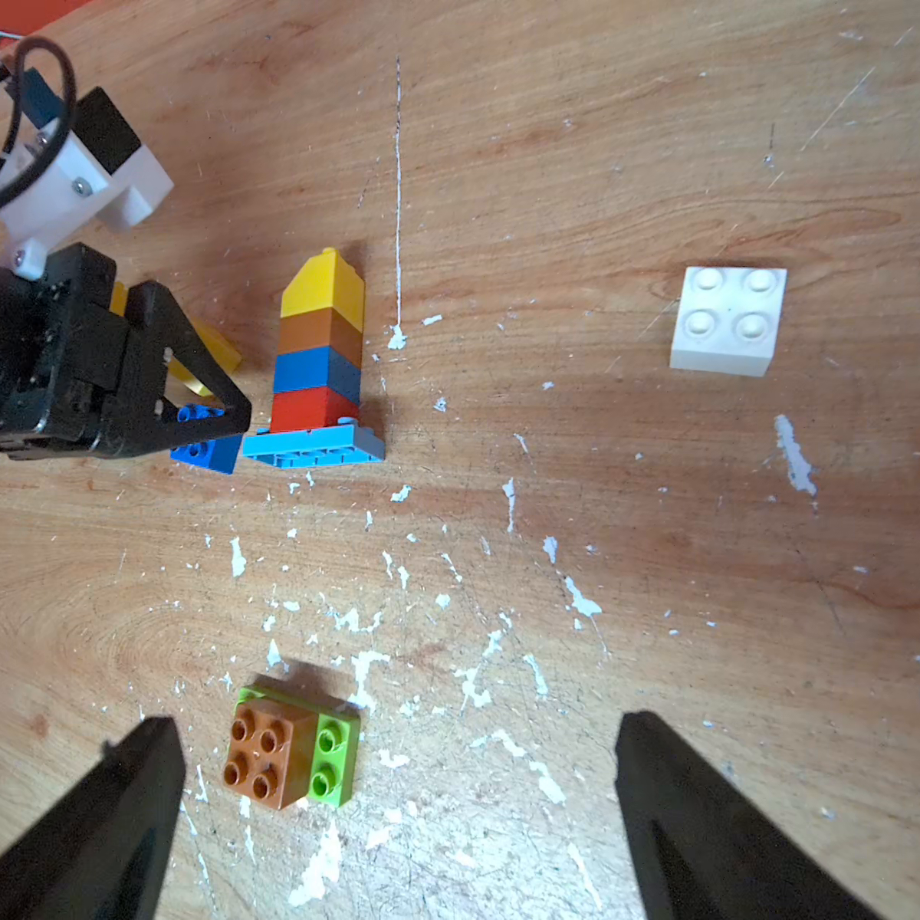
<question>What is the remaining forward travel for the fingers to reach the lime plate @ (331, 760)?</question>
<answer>Around 0.082 m.</answer>
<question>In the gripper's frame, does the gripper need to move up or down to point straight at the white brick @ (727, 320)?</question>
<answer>Up.</answer>
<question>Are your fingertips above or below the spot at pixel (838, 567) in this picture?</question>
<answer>Below.</answer>
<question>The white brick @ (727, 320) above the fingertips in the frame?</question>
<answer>Yes.</answer>
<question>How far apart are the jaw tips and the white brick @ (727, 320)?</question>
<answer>Around 0.179 m.</answer>
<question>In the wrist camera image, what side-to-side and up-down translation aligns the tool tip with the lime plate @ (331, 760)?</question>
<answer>Left 0.030 m and down 0.126 m.</answer>
